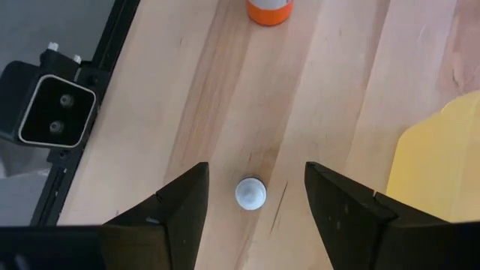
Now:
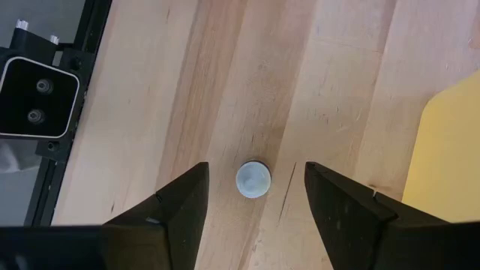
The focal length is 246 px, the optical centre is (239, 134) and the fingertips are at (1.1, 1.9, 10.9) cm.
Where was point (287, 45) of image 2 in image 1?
[285, 77]
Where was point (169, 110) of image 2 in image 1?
[176, 128]
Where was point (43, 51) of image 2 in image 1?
[68, 69]
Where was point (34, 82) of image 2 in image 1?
[59, 96]
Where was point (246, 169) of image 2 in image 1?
[245, 184]
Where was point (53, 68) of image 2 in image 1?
[76, 85]
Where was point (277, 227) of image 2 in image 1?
[268, 239]
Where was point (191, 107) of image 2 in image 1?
[196, 127]
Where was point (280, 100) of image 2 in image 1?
[276, 125]
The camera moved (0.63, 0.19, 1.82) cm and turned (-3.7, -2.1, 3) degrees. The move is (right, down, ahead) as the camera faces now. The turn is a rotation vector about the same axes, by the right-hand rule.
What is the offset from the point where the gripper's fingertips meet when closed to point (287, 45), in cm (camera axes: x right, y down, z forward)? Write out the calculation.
In image 1: (285, 77)
Lens distortion: small
Corrected for the turn = (285, 77) rotated by (3.7, 2.1, -3) degrees = (292, 57)
Disparity in y = 57 - 45 = 12 px
Pixels from centre = 57 - 134 = -77 px
Depth = (focal length · move down - pixels from centre · move ahead) / disparity = (246 · 0.19 - (-77) · 1.82) / 12 = (46.74 - (-140.14)) / 12 = 186.88 / 12 = 15.6 cm
Right of the camera = (x - centre x) · depth / focal length = (287 - 239) · 15.6 / 246 = 3.0 cm
Down from the camera = (y - centre y) · depth / focal length = (45 - 134) · 15.6 / 246 = -5.6 cm
From the fingertips = (right, down, depth) - fingertips = (3.0, -5.6, 15.6) - (1.1, 1.9, 10.9) = (1.9, -7.5, 4.7) cm
Between the fingers? no
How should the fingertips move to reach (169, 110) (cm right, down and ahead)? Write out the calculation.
In image 1: (176, 128)
Lens distortion: small
Corrected for the turn = (176, 128) rotated by (3.7, 2.1, -3) degrees = (185, 115)
Disparity in x = 185 - 169 = 16 px
Pixels from centre = 185 - 239 = -54 px
Depth = (focal length · move right - pixels from centre · move ahead) / disparity = (246 · 0.63 - (-54) · 1.82) / 16 = (154.98 - (-98.28)) / 16 = 253.26 / 16 = 15.8 cm
Right of the camera = (x - centre x) · depth / focal length = (169 - 239) · 15.8 / 246 = -4.5 cm
Down from the camera = (y - centre y) · depth / focal length = (110 - 134) · 15.8 / 246 = -1.5 cm
From the fingertips = (right, down, depth) - fingertips = (-4.5, -1.5, 15.8) - (1.1, 1.9, 10.9) = (-5.6, -3.4, 4.9) cm
Between the fingers? no
